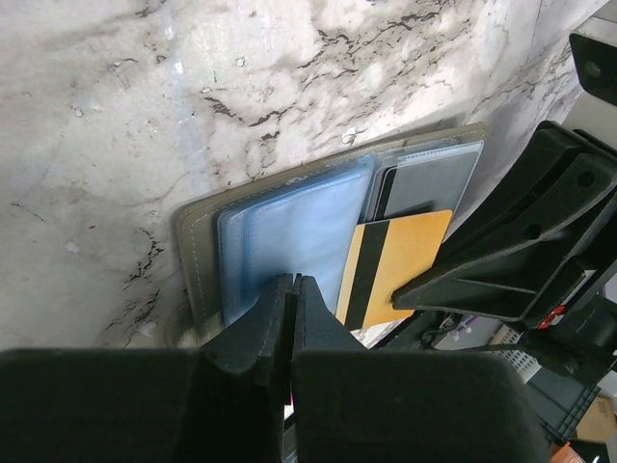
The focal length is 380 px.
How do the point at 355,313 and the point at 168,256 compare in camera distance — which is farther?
the point at 355,313

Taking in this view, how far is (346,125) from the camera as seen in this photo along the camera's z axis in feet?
0.463

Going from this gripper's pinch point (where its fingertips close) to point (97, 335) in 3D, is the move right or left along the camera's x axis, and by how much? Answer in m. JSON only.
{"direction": "left", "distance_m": 0.060}

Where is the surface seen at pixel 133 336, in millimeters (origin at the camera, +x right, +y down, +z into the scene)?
(-61, 34, 128)

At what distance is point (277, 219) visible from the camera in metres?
0.130

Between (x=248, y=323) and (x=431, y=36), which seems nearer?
(x=248, y=323)

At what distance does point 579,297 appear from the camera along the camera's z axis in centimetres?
20.6

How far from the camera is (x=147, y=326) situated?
0.130 m

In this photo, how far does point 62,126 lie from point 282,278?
3.18 inches

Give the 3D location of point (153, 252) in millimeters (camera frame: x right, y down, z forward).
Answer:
(-48, 5, 114)

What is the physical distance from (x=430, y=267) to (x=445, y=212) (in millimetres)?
39

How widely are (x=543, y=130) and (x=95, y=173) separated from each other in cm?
20.7

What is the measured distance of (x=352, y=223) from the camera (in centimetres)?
15.9

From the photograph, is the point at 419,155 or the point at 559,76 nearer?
the point at 419,155

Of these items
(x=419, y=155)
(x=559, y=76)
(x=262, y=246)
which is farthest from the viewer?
(x=559, y=76)

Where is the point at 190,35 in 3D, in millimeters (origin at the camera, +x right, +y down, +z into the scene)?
(-28, -47, 87)

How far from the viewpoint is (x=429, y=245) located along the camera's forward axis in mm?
201

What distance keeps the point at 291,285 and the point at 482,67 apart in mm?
146

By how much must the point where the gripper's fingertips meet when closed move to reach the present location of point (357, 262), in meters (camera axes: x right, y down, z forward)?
(0.029, -0.006, 0.034)

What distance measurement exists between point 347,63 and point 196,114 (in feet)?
0.180

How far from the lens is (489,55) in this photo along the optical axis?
182 millimetres

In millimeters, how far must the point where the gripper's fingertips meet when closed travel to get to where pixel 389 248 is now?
61

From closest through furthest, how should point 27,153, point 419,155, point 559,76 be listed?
point 27,153 → point 419,155 → point 559,76

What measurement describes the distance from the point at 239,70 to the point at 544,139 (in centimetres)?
16.9

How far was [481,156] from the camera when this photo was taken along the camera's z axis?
246mm

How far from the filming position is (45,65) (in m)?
0.072

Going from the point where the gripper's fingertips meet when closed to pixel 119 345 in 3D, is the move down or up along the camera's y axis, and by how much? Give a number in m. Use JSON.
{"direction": "down", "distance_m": 0.018}
